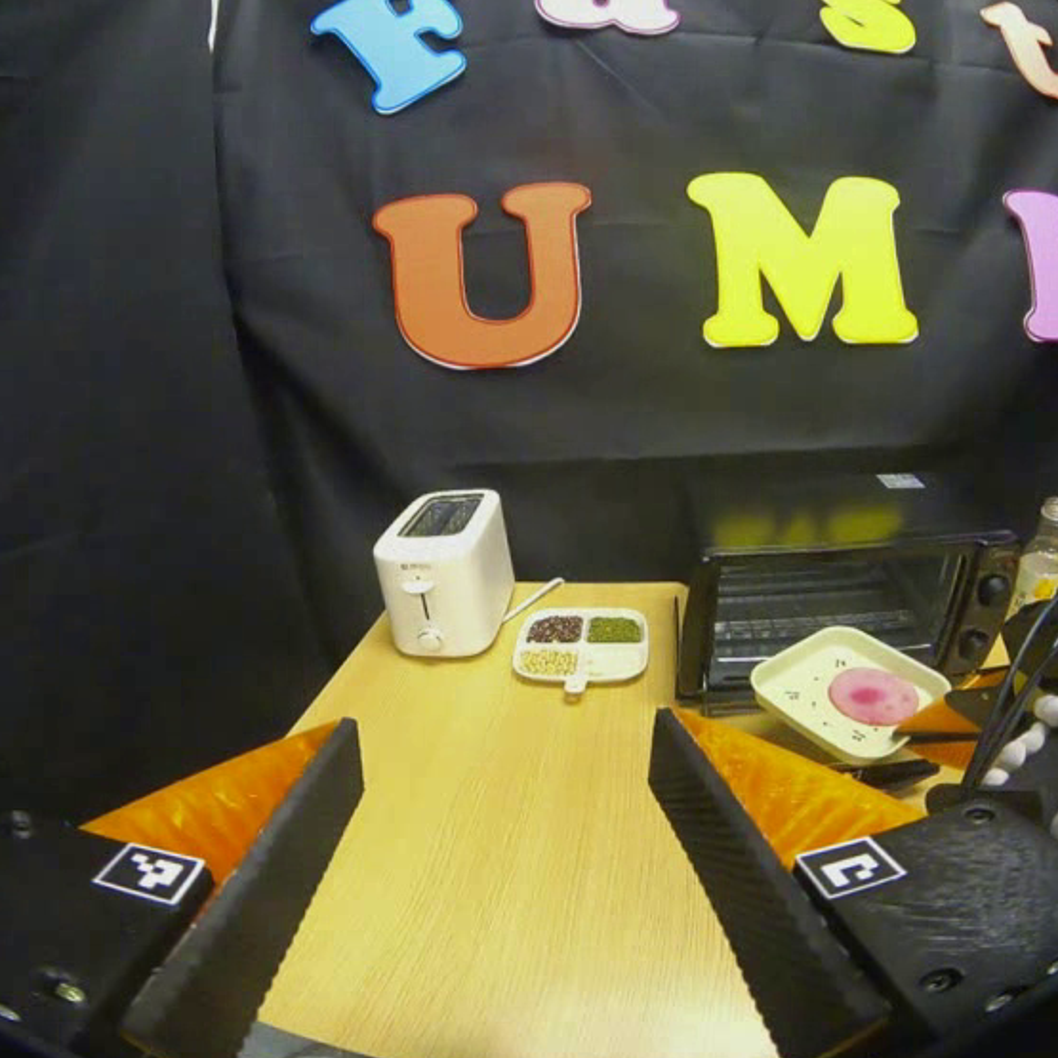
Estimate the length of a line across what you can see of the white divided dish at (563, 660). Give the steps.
Real size ≈ 14.9 cm
Edge pixels: (511, 653), (647, 653)
Size in pixels = 647 - 511 = 136 px
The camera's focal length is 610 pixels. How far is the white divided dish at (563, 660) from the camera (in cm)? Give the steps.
Distance from the camera = focal length · real size / size in pixels = 610 · 14.9 / 136 = 66.8 cm
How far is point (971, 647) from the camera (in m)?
0.447
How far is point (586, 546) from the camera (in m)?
0.880
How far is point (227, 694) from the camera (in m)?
0.807
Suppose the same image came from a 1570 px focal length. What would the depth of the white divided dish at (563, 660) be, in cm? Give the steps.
Distance from the camera = focal length · real size / size in pixels = 1570 · 14.9 / 136 = 172.0 cm
